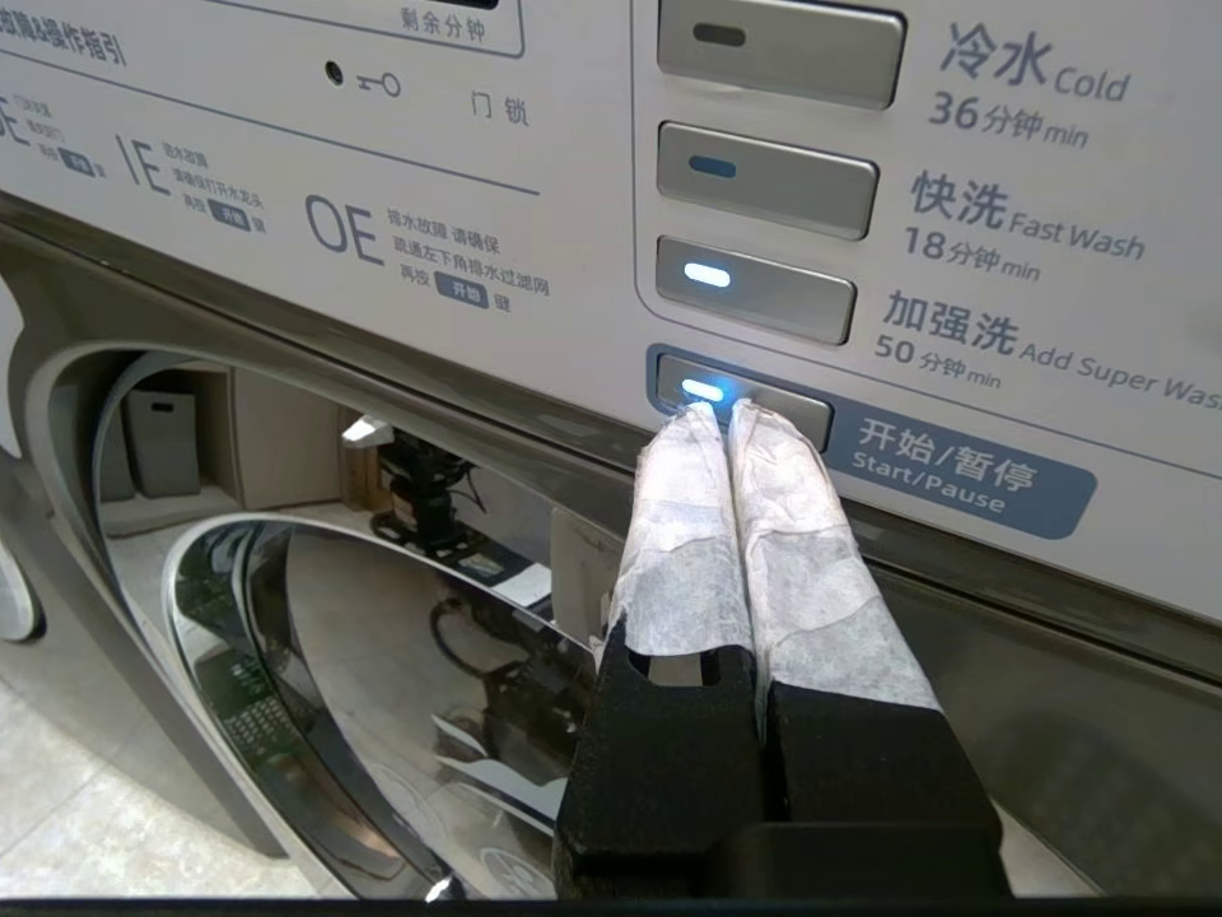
Q1. I need the width of the grey button near column 792, row 186. I need it in centimetres.
A1. 1.1 cm

Q2. Actual length of the grey button near column 792, row 186, please. I need it in centimetres.
A2. 3.5 cm

